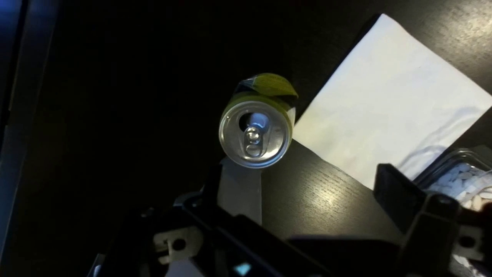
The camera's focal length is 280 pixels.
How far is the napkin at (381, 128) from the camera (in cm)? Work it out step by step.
Physical size ≈ 16.5 cm
Edge pixels: (347, 173), (438, 56)
Apparent size = √((438 - 347)² + (173 - 56)²) = 148 px
Distance from the camera = focal length × physical size / apparent size = 280 × 16.5 / 148 = 31.2 cm
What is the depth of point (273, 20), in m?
0.31
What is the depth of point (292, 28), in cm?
31.1
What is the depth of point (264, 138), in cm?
22.9
